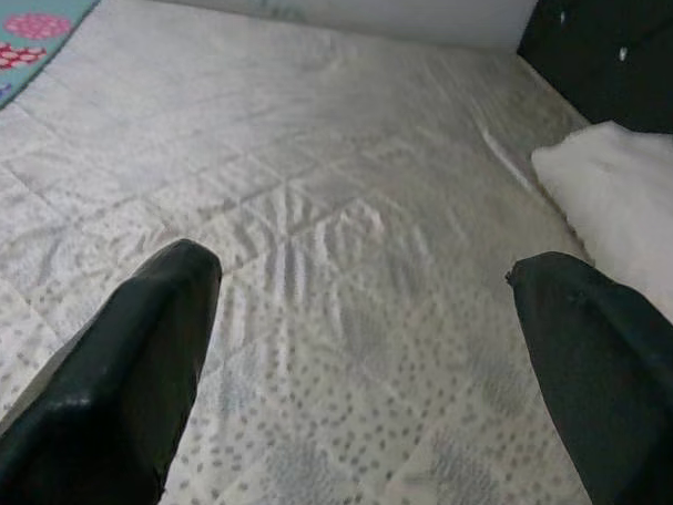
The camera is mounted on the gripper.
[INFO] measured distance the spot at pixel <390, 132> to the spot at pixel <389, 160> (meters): 0.107
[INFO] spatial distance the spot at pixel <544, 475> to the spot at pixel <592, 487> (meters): 0.452
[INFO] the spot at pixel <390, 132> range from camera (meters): 0.911
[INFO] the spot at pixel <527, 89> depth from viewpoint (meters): 1.214
